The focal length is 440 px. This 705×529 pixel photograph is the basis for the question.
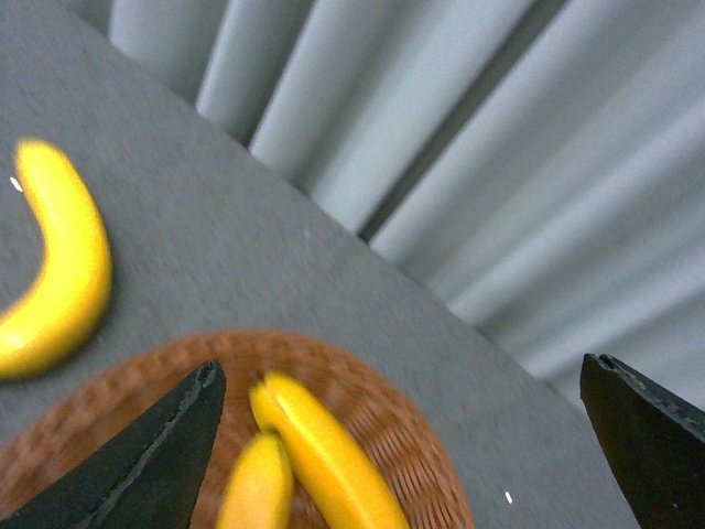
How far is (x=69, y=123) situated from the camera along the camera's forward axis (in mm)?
381

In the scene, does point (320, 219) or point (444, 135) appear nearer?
point (444, 135)

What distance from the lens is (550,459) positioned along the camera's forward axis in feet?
1.410

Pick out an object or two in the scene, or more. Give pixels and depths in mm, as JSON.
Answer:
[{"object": "loose banana", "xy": [61, 270], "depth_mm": 264}]

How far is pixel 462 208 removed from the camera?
1.453ft

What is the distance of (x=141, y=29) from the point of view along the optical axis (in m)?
0.454

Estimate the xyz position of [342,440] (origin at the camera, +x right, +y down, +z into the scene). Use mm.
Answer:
(-7, 105, 270)

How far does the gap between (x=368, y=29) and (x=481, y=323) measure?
0.329m

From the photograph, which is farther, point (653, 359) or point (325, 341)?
point (653, 359)

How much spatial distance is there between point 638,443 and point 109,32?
58.7 centimetres

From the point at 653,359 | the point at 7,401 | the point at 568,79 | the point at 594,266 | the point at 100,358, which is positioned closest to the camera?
the point at 7,401

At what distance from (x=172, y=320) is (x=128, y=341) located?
0.112ft

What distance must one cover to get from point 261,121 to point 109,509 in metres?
0.483

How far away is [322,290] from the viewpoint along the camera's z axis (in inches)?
16.22

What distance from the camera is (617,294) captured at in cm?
43.2

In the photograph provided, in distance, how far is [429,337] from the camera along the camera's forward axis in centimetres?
44.7

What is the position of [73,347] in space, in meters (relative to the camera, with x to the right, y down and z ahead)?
(-0.167, 0.046, 0.259)

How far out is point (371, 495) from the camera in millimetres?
260
